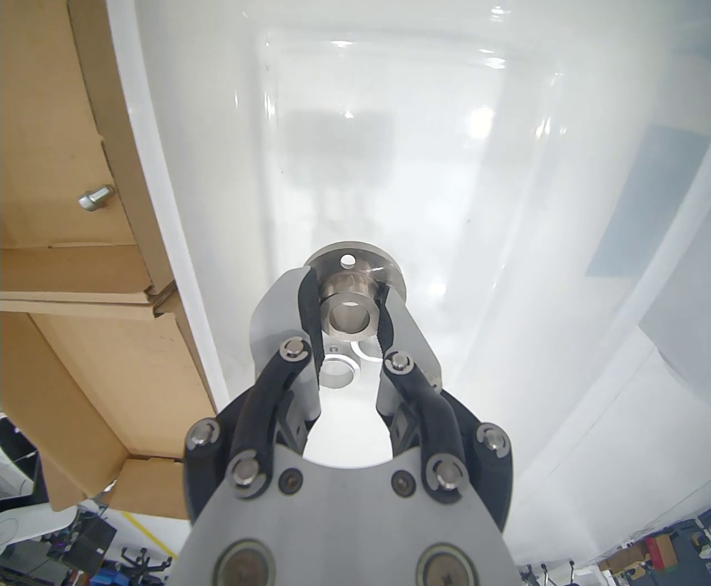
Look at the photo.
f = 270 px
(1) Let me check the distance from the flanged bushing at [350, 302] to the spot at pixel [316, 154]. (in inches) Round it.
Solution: The spot at pixel [316, 154] lies at a distance from the flanged bushing at [350, 302] of about 4 in.
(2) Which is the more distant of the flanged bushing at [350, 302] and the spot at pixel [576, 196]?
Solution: In terms of distance to the camera, between the flanged bushing at [350, 302] and the spot at pixel [576, 196] the larger belongs to the spot at pixel [576, 196].
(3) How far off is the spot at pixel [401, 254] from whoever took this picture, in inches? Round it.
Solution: The depth of the spot at pixel [401, 254] is 8 in.
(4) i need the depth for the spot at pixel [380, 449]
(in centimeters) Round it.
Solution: The camera sees the spot at pixel [380, 449] at a depth of 33 cm.
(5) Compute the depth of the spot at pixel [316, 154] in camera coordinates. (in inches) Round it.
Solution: The spot at pixel [316, 154] sits 6 in from the camera.
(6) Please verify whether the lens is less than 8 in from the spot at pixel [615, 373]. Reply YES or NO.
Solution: NO
